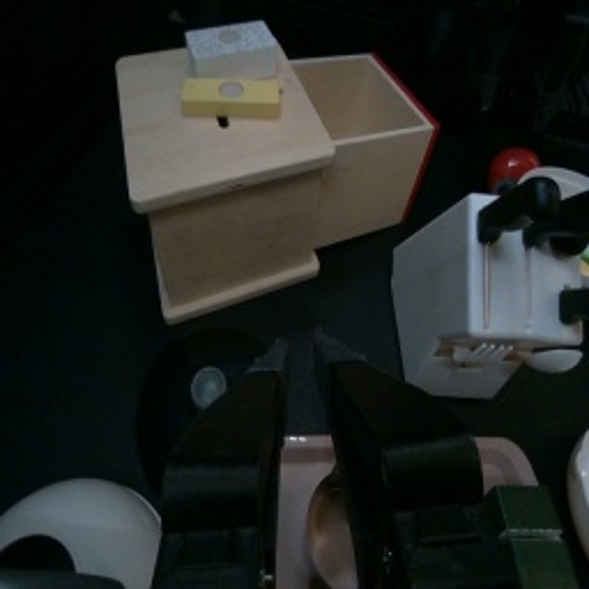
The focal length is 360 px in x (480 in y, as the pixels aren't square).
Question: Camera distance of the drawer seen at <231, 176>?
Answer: around 0.242 metres

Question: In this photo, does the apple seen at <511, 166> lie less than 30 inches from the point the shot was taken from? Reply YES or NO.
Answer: YES

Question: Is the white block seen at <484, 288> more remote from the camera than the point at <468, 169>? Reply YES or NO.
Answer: NO

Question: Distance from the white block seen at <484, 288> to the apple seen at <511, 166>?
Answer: around 0.251 metres

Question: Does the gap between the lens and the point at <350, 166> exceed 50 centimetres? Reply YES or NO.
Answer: NO

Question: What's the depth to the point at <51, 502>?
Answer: around 0.186 metres

